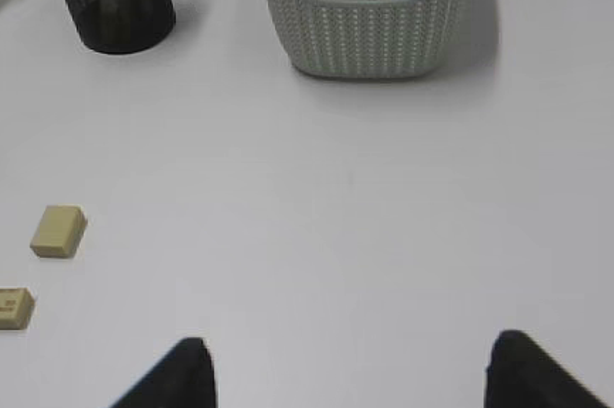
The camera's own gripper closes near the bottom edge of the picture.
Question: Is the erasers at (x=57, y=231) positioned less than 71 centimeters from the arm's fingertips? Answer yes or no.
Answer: Yes.

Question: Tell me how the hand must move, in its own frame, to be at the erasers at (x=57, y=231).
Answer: 17.3 centimeters to the left; 9.4 centimeters down; 29.2 centimeters forward.

